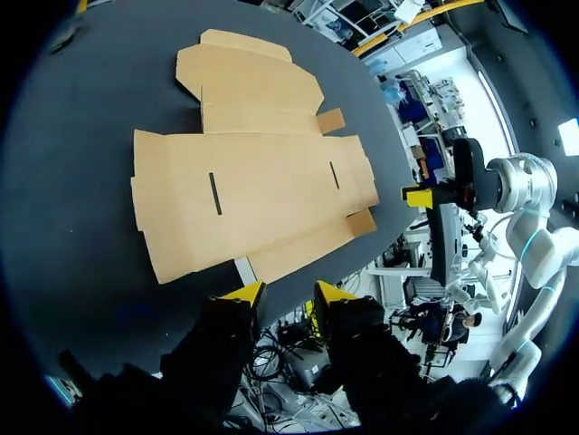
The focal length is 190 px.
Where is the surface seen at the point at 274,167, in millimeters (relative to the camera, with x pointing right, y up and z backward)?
(-21, 56, -231)

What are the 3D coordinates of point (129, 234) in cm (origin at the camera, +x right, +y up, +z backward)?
(-14.5, -2.0, -12.5)

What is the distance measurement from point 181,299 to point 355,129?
16.94 inches

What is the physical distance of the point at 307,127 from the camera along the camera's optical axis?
277mm

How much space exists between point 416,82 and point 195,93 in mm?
4727

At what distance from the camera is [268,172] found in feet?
0.734

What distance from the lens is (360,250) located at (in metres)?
0.315

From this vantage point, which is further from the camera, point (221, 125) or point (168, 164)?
point (221, 125)

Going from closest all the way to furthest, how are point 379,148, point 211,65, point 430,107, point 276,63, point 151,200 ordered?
point 151,200, point 211,65, point 276,63, point 379,148, point 430,107

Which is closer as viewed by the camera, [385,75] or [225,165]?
[225,165]

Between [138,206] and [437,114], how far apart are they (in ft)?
15.993

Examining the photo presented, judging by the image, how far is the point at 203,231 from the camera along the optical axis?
16.9cm

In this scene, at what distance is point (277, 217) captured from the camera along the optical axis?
22.1 cm

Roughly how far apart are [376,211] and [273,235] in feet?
0.819

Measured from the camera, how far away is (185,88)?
17.1 centimetres

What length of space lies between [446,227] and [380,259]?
0.737 metres

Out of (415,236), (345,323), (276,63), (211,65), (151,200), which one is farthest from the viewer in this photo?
(415,236)

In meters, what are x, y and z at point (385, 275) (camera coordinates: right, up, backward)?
(0.820, -0.541, -1.451)

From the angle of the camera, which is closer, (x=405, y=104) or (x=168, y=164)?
(x=168, y=164)

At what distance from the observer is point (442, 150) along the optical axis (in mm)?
2877

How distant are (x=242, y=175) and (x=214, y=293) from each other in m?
0.128

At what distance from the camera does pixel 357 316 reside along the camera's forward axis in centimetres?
7.4

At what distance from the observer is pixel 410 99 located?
10.121 feet
